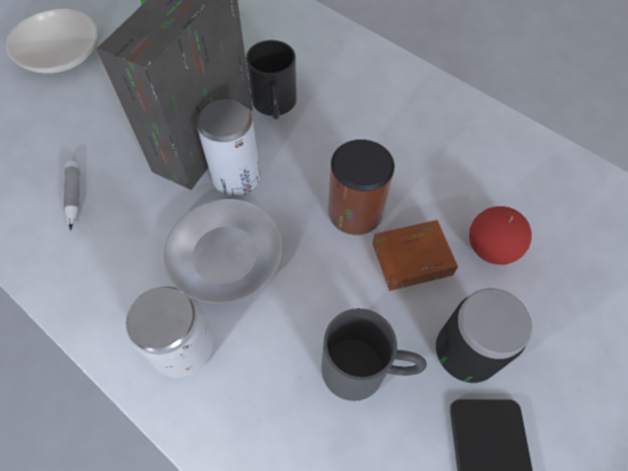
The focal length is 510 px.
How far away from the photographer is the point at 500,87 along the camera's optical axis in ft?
6.261

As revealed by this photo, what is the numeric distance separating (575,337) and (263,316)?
37.0cm

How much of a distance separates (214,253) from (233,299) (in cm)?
7.7

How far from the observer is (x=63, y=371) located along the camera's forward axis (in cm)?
137.9

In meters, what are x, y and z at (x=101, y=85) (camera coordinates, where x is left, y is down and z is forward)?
(0.329, -0.232, 0.784)

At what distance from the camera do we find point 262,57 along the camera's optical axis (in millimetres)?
740

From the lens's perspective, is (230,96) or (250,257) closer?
(250,257)

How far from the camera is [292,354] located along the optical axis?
58.3cm

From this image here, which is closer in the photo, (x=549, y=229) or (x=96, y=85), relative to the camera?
(x=549, y=229)

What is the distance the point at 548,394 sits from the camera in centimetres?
56.4

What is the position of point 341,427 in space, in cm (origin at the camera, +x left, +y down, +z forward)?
(-3.0, 20.7, 54.5)

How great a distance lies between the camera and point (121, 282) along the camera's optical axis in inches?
24.60

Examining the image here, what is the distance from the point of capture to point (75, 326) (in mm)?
597

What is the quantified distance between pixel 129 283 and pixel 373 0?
6.279ft

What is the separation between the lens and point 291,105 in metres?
0.758

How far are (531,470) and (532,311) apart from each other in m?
0.180

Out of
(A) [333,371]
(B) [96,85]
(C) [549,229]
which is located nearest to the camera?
(A) [333,371]

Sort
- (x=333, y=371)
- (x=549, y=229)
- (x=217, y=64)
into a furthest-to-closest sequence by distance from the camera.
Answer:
(x=549, y=229)
(x=217, y=64)
(x=333, y=371)

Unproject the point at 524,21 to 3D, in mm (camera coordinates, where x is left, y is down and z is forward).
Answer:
(-870, -887, 2093)

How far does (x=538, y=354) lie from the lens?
0.586m

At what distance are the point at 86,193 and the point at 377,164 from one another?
39.7 centimetres

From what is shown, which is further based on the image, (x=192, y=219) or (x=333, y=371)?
(x=192, y=219)

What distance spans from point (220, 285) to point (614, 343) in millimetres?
472
